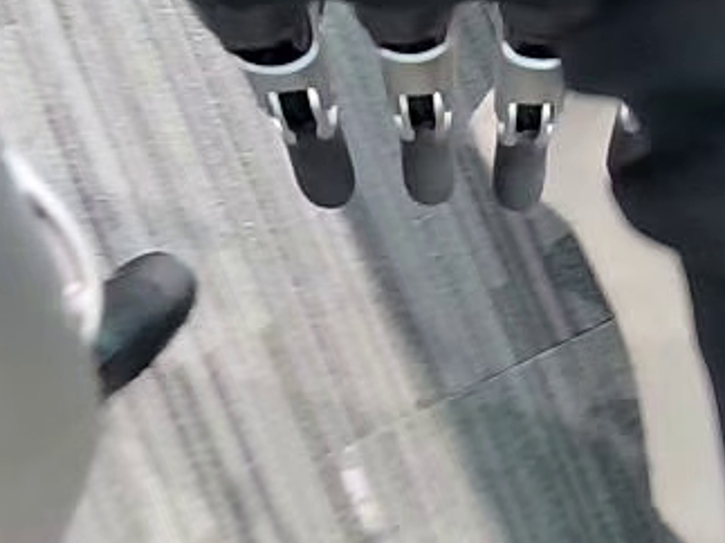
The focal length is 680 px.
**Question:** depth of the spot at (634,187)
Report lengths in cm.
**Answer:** I'd estimate 6.6 cm.

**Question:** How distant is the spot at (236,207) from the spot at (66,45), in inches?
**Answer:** It comes to 7.4 in.

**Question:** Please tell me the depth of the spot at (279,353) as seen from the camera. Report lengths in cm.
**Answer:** Somewhere near 58.0 cm.

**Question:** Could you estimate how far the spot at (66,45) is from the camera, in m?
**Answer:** Approximately 0.586 m.

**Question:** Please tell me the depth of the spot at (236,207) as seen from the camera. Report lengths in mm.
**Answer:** That's 587 mm.

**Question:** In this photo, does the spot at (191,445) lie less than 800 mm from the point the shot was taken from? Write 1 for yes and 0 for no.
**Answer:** 1

